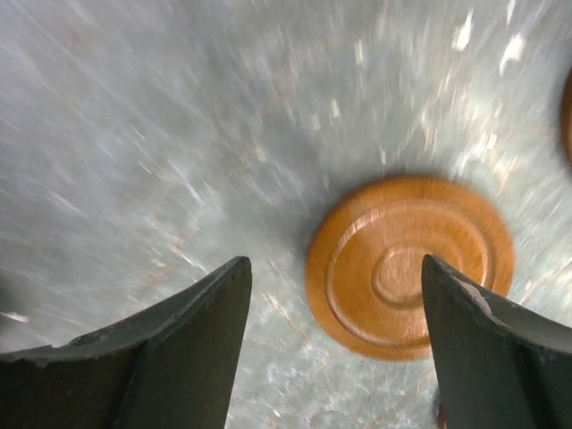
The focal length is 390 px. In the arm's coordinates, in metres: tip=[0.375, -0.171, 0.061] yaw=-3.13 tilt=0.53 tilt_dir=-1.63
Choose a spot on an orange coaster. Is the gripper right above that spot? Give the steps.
Orange coaster: pixel (410, 218)
Going straight down, the gripper lands at: (330, 225)
Gap right in the picture: about 0.039 m
Gap up in the picture: about 0.002 m
Picture right, in the arm's axes = (cos(yaw), sin(yaw)) = (cos(-3.13), sin(-3.13)) = (-1.000, -0.012)
Picture up, in the arm's axes = (-sin(yaw), cos(yaw)) = (0.012, -1.000)
Move = gap right * picture right + gap up * picture up = 0.039 * (-1.000, -0.012) + 0.002 * (0.012, -1.000) = (-0.039, -0.002) m
Target = tip + move = (0.375, -0.171) + (-0.039, -0.002) = (0.336, -0.173) m
Distance to move = sqrt((-0.039)^2 + (-0.002)^2) = 0.039 m
Lined up (within 0.02 m)? 0.039 >= 0.02, so no
